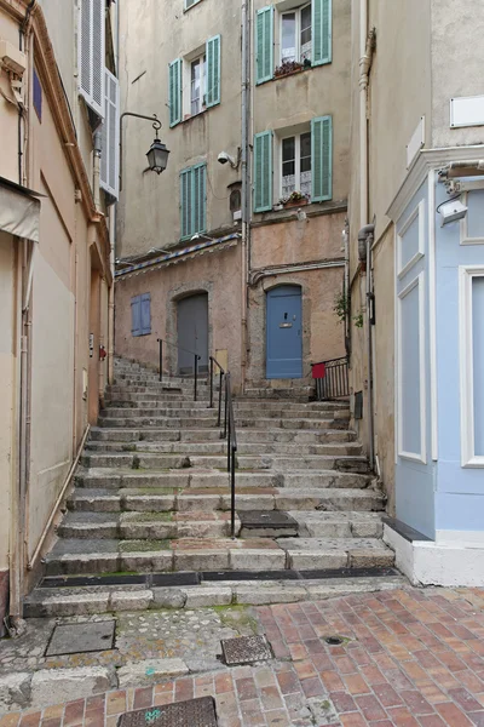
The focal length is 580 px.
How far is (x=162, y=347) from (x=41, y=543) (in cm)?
1056

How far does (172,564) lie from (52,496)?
127 cm

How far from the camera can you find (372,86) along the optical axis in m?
7.02

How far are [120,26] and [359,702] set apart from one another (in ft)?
59.1

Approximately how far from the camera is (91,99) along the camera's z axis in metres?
7.05

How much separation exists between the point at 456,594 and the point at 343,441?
3.65 m

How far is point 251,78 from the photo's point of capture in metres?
13.0

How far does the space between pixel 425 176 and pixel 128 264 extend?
39.6ft

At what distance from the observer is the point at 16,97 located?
12.4ft

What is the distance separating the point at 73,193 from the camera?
20.5 feet

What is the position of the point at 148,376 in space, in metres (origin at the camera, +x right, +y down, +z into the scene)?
(-2.09, 0.28, 12.98)

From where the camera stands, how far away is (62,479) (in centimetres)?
559

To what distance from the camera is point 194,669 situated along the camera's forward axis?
3.26m

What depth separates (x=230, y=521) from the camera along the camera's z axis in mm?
5273

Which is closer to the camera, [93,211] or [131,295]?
[93,211]

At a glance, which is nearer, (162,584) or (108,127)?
(162,584)

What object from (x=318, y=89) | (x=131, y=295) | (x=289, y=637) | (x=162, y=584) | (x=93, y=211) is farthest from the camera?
(x=131, y=295)

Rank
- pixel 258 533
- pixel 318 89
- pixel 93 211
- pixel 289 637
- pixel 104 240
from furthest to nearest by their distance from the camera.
pixel 318 89 → pixel 104 240 → pixel 93 211 → pixel 258 533 → pixel 289 637

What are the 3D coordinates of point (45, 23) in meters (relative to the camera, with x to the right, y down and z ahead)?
(-1.49, -2.57, 4.42)

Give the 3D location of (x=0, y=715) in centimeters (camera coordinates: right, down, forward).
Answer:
(-118, 172, 286)

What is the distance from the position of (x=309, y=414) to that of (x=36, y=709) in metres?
6.45

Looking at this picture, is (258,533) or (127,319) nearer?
(258,533)

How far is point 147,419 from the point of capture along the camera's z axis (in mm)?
8219
